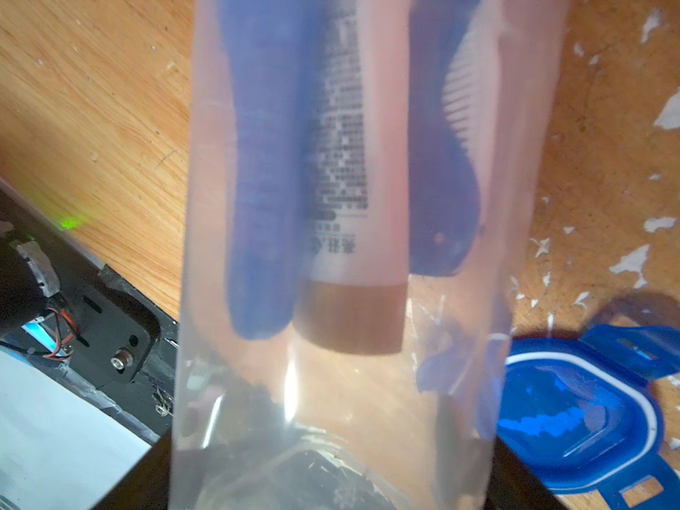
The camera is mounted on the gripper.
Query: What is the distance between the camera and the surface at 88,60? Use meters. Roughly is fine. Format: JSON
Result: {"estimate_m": 0.14}
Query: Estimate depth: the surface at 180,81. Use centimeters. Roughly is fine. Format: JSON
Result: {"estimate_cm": 13}
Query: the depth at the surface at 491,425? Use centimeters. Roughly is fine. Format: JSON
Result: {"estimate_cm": 16}
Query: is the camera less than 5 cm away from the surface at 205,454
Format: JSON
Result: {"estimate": false}
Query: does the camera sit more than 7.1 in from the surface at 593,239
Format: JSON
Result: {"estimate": false}
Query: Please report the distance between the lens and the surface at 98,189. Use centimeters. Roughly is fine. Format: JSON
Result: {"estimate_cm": 17}
